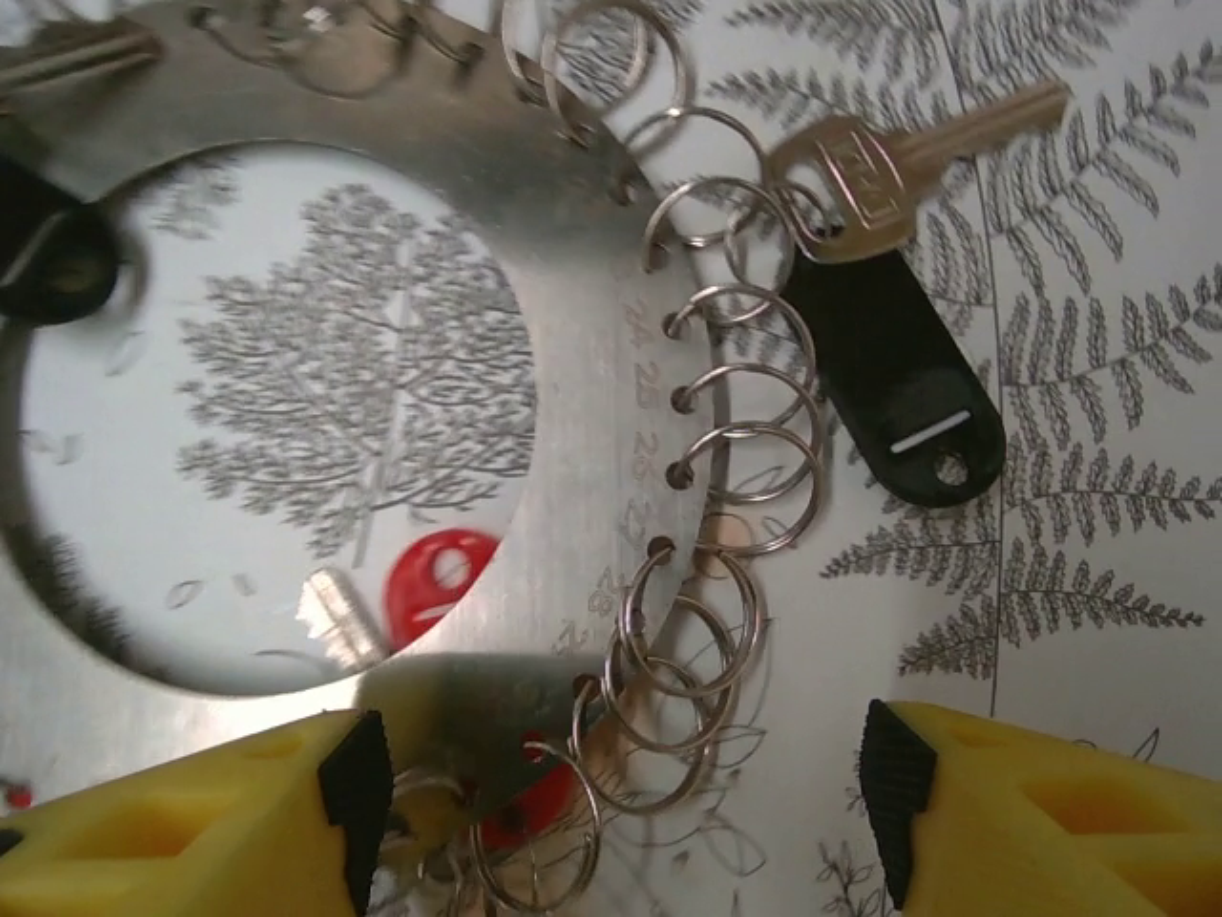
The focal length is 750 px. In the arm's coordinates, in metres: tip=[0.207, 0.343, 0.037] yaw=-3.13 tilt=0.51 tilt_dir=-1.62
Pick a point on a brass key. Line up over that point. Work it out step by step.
Brass key: pixel (898, 157)
Where the gripper would land: (618, 696)
Error right in the image ≈ 0.047 m
Error up in the image ≈ 0.086 m
Image right, in the arm's axes = (cos(yaw), sin(yaw)) = (cos(-3.13), sin(-3.13)) = (-1.000, -0.012)
Image up, in the arm's axes = (-sin(yaw), cos(yaw)) = (0.012, -1.000)
Move = error right × image right + error up × image up = 0.047 × (-1.000, -0.012) + 0.086 × (0.012, -1.000) = (-0.046, -0.087) m
Goal = tip + move = (0.207, 0.343) + (-0.046, -0.087) = (0.161, 0.256) m
Length of the move = √((-0.046)² + (-0.087)²) = 0.098 m
Lined up before the move (within 0.02 m)? 0.098 ≥ 0.02, so no
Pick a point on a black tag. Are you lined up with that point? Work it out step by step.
Black tag: pixel (898, 373)
Where the gripper would land: (618, 696)
Error right in the image ≈ 0.046 m
Error up in the image ≈ 0.050 m
Image right, in the arm's axes = (cos(yaw), sin(yaw)) = (cos(-3.13), sin(-3.13)) = (-1.000, -0.012)
Image up, in the arm's axes = (-sin(yaw), cos(yaw)) = (0.012, -1.000)
Move = error right × image right + error up × image up = 0.046 × (-1.000, -0.012) + 0.050 × (0.012, -1.000) = (-0.045, -0.051) m
Goal = tip + move = (0.207, 0.343) + (-0.045, -0.051) = (0.162, 0.292) m
Length of the move = √((-0.045)² + (-0.051)²) = 0.068 m
Lined up (within 0.02 m)? 0.068 ≥ 0.02, so no
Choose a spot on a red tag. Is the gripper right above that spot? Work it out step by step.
Red tag: pixel (436, 583)
Where the gripper would land: (618, 696)
Error right in the image ≈ -0.029 m
Error up in the image ≈ 0.018 m
Image right, in the arm's axes = (cos(yaw), sin(yaw)) = (cos(-3.13), sin(-3.13)) = (-1.000, -0.012)
Image up, in the arm's axes = (-sin(yaw), cos(yaw)) = (0.012, -1.000)
Move = error right × image right + error up × image up = -0.029 × (-1.000, -0.012) + 0.018 × (0.012, -1.000) = (0.029, -0.018) m
Goal = tip + move = (0.207, 0.343) + (0.029, -0.018) = (0.236, 0.325) m
Length of the move = √(0.029² + (-0.018)²) = 0.034 m
Lined up (within 0.02 m)? 0.034 ≥ 0.02, so no
